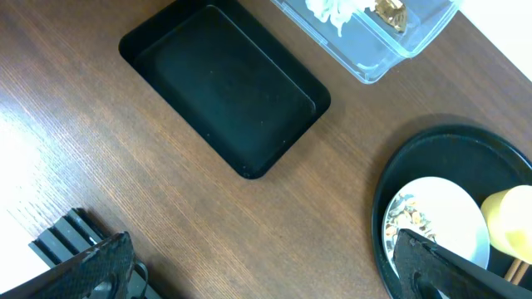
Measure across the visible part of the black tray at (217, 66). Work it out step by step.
True size ≈ 19.1 cm
Edges: (182, 116), (268, 31)
Size in pixels = √((268 - 182)² + (116 - 31)²) = 121 px
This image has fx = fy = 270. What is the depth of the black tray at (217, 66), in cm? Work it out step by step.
Distance = focal length × true size / size in pixels = 270 × 19.1 / 121 = 42.6 cm
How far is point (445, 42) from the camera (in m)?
0.52
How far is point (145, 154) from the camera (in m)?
0.38
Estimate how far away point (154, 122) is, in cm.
38.7
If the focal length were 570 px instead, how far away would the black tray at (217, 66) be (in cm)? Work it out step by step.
Distance = focal length × true size / size in pixels = 570 × 19.1 / 121 = 90.0 cm
